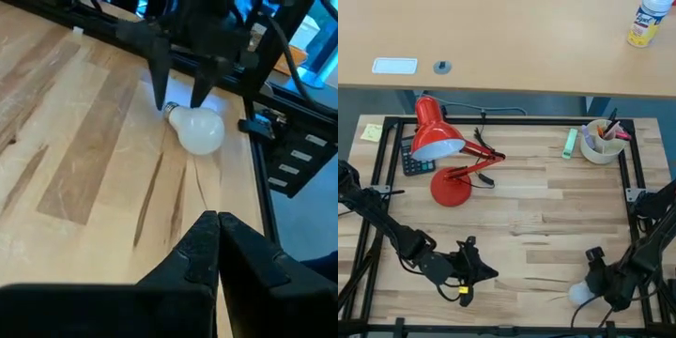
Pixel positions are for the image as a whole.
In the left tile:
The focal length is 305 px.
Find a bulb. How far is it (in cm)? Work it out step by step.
Pixel: (197, 129)
Edges: (172, 126), (223, 135)
Size in pixels = √((223 - 172)² + (135 - 126)²) = 52 px
Physical size ≈ 7.2 cm
Distance = focal length · physical size / size in pixels = 305 · 7.2 / 52 = 42.2 cm
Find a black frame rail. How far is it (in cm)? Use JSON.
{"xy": [263, 177], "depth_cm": 44.2}
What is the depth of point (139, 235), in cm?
29.4
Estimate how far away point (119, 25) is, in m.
0.36
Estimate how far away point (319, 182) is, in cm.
186.9
